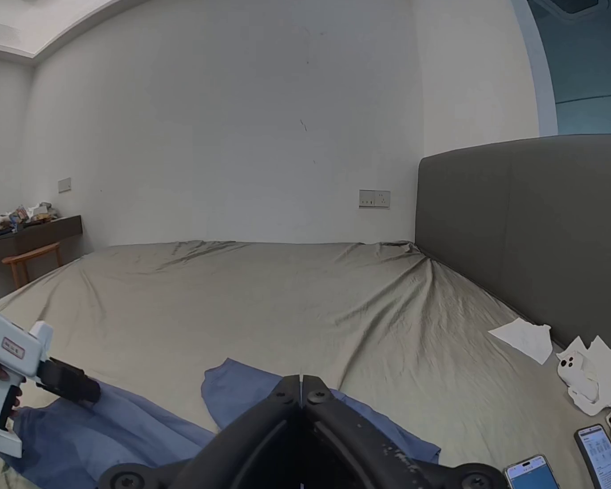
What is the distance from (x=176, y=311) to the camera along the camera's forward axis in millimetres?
598

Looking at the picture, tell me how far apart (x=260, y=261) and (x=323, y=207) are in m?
0.51

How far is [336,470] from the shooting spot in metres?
0.06

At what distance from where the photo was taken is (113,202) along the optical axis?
1.35 m

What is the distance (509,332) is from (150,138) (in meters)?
1.87

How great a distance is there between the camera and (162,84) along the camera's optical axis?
1.20 metres

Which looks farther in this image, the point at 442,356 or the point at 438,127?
the point at 438,127

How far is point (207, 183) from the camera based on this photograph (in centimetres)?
134.0

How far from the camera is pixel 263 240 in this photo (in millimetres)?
1406

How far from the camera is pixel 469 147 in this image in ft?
2.85

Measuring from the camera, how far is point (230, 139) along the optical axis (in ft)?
4.24

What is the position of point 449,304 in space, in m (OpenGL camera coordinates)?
(0.414, -0.165, -0.635)

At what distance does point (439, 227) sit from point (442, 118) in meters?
0.56

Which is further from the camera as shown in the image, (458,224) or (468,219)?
(458,224)

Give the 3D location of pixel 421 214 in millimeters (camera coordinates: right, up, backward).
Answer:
(617, 171, -1258)

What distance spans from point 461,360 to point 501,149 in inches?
25.24

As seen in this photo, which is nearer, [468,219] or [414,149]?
[468,219]

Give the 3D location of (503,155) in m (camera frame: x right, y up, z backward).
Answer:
(0.600, 0.287, -0.588)

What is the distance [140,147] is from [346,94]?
1253 mm

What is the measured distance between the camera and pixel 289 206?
136.8 cm

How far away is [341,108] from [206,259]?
104.5 cm

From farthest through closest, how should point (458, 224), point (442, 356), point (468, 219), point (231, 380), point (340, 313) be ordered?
point (458, 224), point (468, 219), point (340, 313), point (442, 356), point (231, 380)

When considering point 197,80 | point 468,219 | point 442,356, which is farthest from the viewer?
point 197,80
